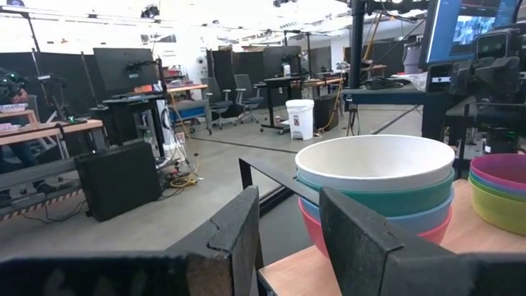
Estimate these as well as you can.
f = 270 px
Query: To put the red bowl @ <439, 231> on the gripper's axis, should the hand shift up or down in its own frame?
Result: To aim directly at the red bowl @ <439, 231>, the end effector must shift, in its own frame, down.
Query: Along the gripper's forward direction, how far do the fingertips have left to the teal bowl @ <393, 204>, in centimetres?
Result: 10.4 cm ahead.
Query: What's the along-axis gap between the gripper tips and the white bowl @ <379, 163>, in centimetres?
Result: 22.3 cm in the pointing direction.
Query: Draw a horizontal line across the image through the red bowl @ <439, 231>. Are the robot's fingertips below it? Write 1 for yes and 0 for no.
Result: 0.
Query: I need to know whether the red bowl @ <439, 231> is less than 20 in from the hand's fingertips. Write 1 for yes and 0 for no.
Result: 1
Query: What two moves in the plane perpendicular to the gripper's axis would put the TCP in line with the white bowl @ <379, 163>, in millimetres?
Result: The gripper should go 137 mm right and 78 mm down.
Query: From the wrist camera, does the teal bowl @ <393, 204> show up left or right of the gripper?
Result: The answer is right.
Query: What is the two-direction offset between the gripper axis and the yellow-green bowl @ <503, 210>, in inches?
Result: It's 11.4 in right and 5.1 in down.
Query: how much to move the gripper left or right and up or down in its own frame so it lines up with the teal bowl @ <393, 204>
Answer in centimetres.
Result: The in-plane displacement from the gripper axis to the teal bowl @ <393, 204> amounts to 10.1 cm right and 6.7 cm down.
